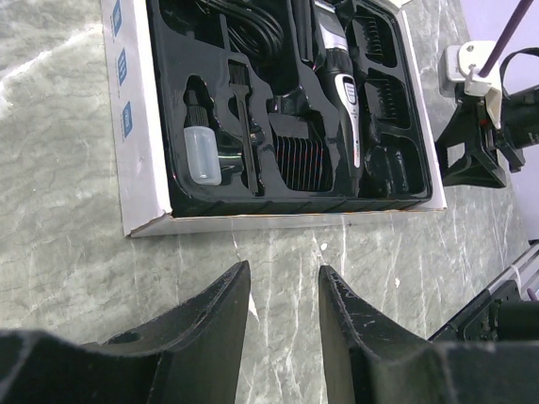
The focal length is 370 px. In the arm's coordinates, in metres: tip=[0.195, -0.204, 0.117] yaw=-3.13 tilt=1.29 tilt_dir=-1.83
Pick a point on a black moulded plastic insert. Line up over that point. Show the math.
Black moulded plastic insert: pixel (296, 137)
Going straight down, the gripper lands at: (173, 294)
Offset right in the picture: about 0.053 m
Offset up in the picture: about 0.108 m
Picture right, in the arm's axes = (cos(yaw), sin(yaw)) = (cos(-3.13), sin(-3.13)) = (-1.000, -0.012)
Picture up, in the arm's axes = (-sin(yaw), cos(yaw)) = (0.012, -1.000)
Move = offset right * picture right + offset up * picture up = 0.053 * (-1.000, -0.012) + 0.108 * (0.012, -1.000) = (-0.052, -0.109) m
New position = tip + move = (0.195, -0.204) + (-0.052, -0.109) = (0.143, -0.313) m
Distance to move = sqrt((-0.052)^2 + (-0.109)^2) = 0.121 m
Lined up already (within 0.02 m)? 0.121 >= 0.02, so no
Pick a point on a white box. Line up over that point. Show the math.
White box: pixel (135, 108)
Going straight down, the gripper lands at: (173, 294)
Offset right in the picture: about -0.051 m
Offset up in the picture: about 0.085 m
Picture right, in the arm's axes = (cos(yaw), sin(yaw)) = (cos(-3.13), sin(-3.13)) = (-1.000, -0.012)
Picture up, in the arm's axes = (-sin(yaw), cos(yaw)) = (0.012, -1.000)
Move = offset right * picture right + offset up * picture up = -0.051 * (-1.000, -0.012) + 0.085 * (0.012, -1.000) = (0.052, -0.084) m
New position = tip + move = (0.195, -0.204) + (0.052, -0.084) = (0.247, -0.288) m
Distance to move = sqrt(0.052^2 + (-0.084)^2) = 0.099 m
Lined up already (within 0.02 m)? 0.099 >= 0.02, so no
